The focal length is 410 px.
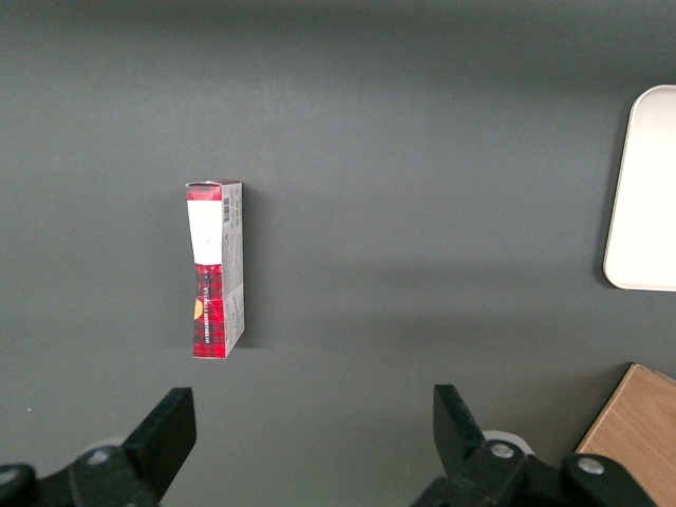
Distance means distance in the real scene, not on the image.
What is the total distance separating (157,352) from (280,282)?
0.20m

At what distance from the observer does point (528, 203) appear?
528mm

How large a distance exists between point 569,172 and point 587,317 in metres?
0.20

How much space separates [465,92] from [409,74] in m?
0.07

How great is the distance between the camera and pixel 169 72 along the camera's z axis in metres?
0.49

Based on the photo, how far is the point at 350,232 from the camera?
53.4cm

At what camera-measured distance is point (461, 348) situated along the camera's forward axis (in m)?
0.57

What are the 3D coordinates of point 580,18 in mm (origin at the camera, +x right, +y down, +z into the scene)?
(284, -286, 484)

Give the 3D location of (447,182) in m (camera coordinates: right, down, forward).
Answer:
(0.135, -0.098, 0.521)

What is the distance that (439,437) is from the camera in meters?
0.13

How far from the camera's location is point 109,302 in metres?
0.55

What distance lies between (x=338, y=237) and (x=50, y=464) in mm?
566

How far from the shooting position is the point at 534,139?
51.1 cm

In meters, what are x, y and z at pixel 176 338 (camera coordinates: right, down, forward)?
(-0.225, 0.109, 0.561)

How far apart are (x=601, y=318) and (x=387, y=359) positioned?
0.30 m

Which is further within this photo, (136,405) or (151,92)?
(136,405)

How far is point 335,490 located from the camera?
24.10 inches

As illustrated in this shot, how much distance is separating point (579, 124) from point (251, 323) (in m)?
0.49

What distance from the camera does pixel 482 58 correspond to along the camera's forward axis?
49.1cm

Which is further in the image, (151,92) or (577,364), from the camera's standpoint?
(577,364)

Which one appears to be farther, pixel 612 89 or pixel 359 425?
pixel 359 425
